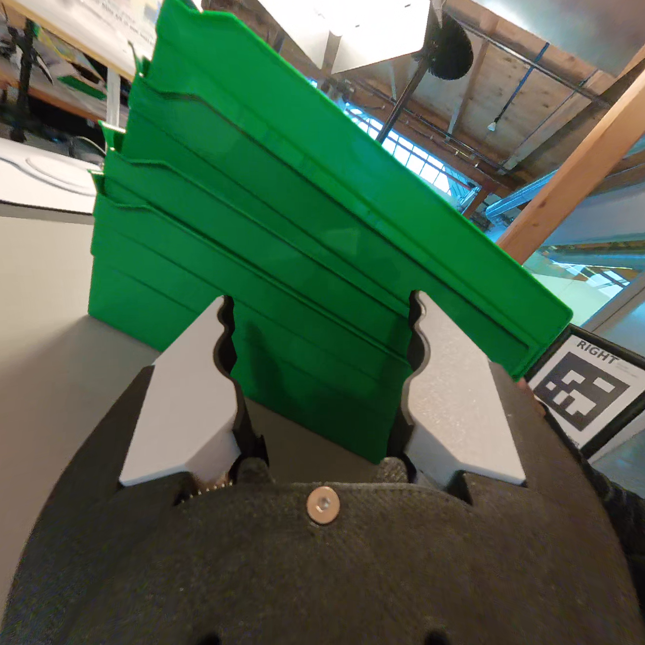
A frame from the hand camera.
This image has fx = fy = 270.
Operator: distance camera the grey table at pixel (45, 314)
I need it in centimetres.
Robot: ~18 centimetres.
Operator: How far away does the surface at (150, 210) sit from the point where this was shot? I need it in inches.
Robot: ~6 inches.
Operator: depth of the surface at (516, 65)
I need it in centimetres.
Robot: ~327 centimetres.
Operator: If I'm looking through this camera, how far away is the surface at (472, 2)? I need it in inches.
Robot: ~108 inches.
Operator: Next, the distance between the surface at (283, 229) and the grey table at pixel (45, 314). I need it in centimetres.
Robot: ~17 centimetres.
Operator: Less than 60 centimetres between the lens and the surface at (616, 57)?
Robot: Nope.
